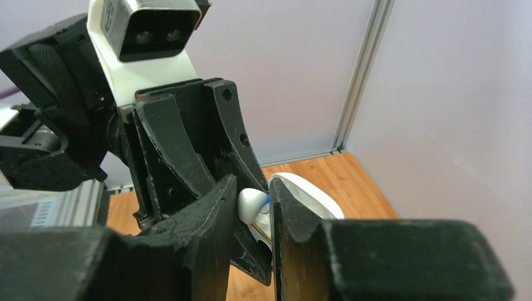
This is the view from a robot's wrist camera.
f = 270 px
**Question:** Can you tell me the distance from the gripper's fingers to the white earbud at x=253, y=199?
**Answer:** 10 millimeters

